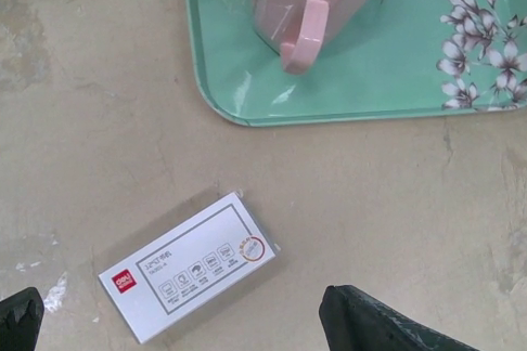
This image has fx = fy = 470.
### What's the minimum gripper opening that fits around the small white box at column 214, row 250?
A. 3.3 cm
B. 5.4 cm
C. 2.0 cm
B.

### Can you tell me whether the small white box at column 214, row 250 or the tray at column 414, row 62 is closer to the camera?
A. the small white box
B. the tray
A.

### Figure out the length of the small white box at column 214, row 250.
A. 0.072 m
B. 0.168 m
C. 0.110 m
C.

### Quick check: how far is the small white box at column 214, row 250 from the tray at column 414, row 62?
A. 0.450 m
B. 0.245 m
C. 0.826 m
B.

